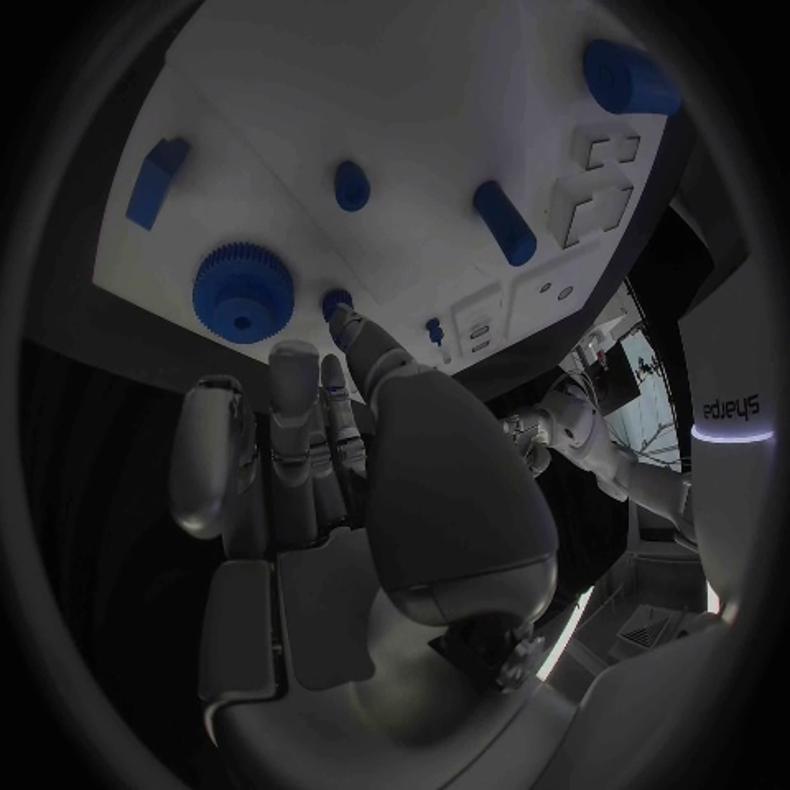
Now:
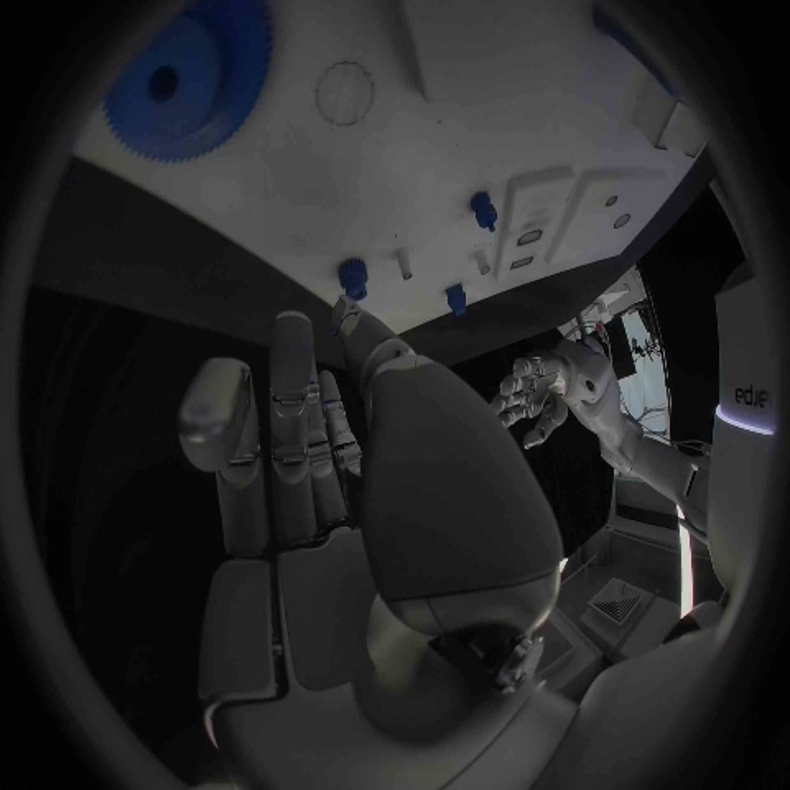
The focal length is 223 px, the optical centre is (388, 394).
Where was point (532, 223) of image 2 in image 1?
[477, 324]
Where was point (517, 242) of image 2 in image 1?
[470, 337]
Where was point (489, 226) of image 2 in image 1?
[438, 342]
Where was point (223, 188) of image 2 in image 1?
[270, 345]
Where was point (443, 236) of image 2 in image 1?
[412, 346]
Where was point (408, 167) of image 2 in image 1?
[378, 322]
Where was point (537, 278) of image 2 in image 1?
[504, 348]
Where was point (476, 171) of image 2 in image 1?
[424, 311]
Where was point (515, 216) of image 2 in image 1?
[461, 325]
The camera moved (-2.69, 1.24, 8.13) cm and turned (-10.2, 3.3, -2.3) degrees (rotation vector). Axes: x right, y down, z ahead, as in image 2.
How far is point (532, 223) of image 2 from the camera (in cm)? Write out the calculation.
In image 1: (477, 324)
Lens distortion: too large to triangulate
Depth by eye ≈ 13.3 cm
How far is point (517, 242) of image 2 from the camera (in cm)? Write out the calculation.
In image 1: (470, 337)
Lens distortion: too large to triangulate
Depth by eye ≈ 15.5 cm
